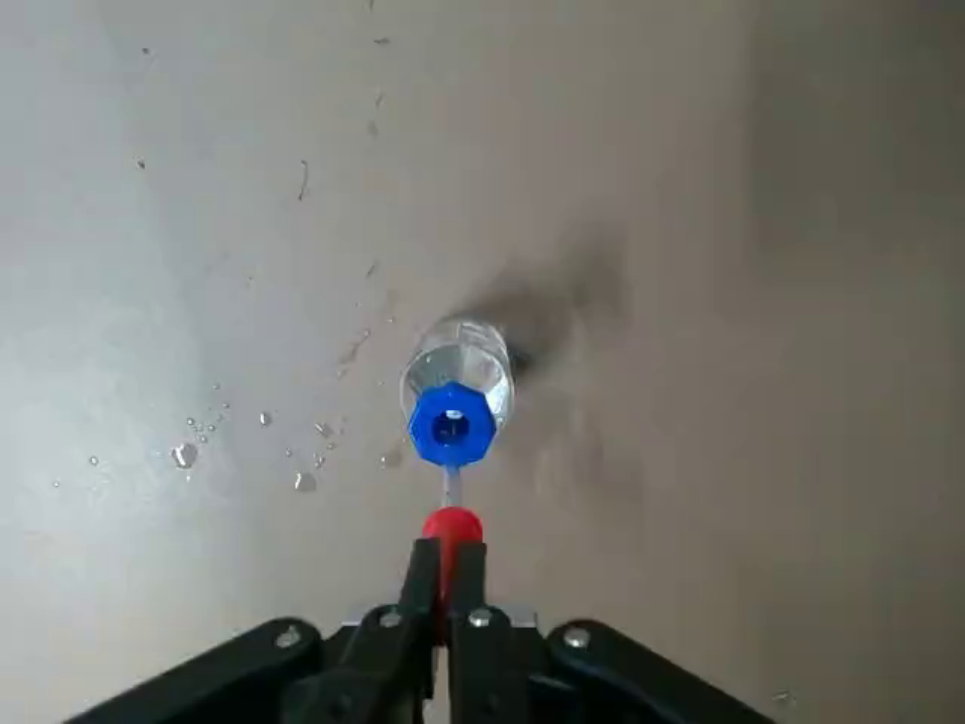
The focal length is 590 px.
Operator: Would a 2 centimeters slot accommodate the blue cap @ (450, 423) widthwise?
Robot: no
